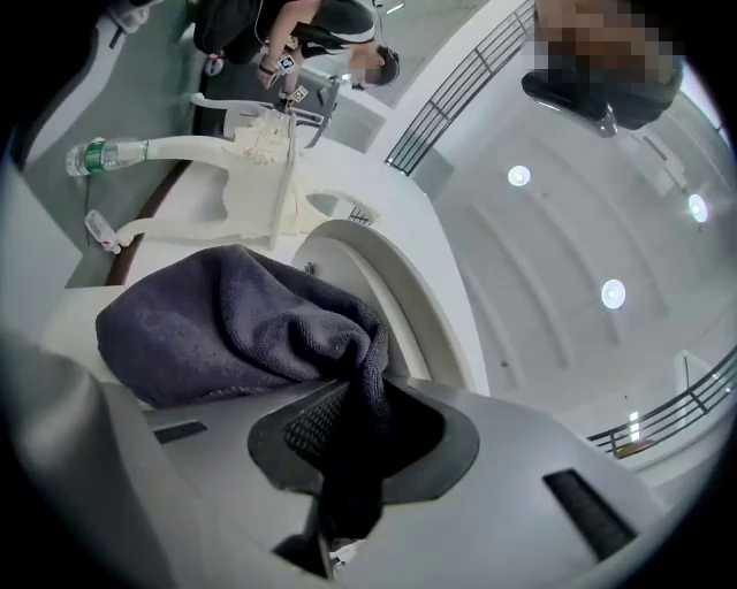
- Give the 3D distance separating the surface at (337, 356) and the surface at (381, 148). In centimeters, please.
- 406.5 cm
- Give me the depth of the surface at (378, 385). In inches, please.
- 3.6 in
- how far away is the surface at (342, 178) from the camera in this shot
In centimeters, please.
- 159.4 cm
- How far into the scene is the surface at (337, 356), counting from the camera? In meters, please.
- 0.105 m
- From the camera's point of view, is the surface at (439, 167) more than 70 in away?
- yes
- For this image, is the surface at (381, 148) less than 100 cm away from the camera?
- no
